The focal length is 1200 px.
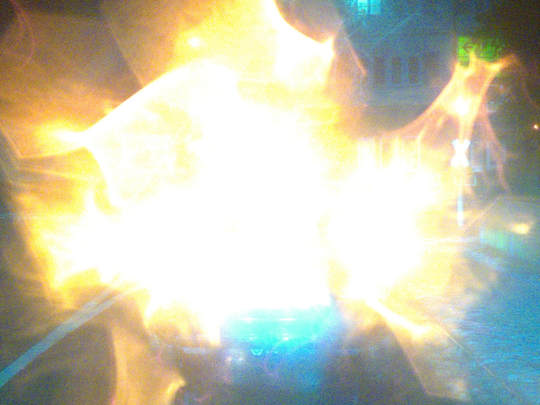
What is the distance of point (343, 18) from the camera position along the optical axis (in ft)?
175

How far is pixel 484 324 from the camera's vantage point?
1117 centimetres

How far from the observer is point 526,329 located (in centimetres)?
1075

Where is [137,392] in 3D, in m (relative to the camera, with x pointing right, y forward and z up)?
(-0.90, 8.19, -1.29)

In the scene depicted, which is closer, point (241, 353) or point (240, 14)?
point (241, 353)

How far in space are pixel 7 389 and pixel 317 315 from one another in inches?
89.8

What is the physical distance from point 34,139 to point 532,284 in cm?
4289

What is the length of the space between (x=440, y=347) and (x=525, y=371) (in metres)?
1.90

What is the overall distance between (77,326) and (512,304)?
14.9 ft

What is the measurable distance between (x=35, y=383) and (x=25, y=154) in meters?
47.5

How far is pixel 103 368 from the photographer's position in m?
9.16

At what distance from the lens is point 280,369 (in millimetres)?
7908

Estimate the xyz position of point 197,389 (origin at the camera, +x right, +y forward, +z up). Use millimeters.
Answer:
(-487, 8034, -1245)

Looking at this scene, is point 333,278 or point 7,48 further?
point 7,48

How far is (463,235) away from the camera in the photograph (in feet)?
81.8

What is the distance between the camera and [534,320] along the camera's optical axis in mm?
11468

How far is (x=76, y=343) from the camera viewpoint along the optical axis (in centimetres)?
1045

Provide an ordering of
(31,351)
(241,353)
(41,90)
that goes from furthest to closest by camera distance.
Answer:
(41,90) → (31,351) → (241,353)

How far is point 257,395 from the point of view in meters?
8.04

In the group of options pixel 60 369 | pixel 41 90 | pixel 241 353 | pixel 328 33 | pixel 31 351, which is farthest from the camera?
pixel 41 90

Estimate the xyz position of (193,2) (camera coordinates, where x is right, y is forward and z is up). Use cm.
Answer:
(-349, 5473, 910)

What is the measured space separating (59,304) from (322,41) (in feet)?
134

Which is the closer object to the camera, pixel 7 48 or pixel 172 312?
pixel 172 312
